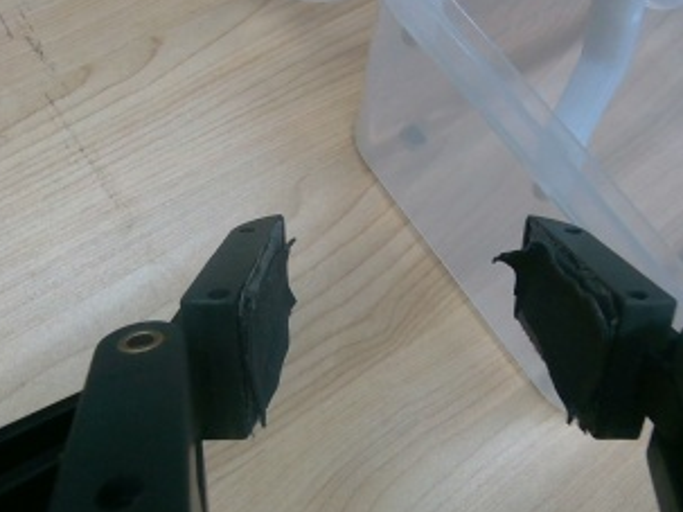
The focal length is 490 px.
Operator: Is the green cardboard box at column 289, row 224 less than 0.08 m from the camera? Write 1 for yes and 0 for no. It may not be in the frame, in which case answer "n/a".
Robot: n/a
Operator: Where along the depth axis is the box at column 479, row 161, counting from the camera? It may not be in the frame, in which case answer "n/a".
Robot: 0.152 m
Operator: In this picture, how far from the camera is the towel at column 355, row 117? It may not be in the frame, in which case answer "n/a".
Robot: n/a
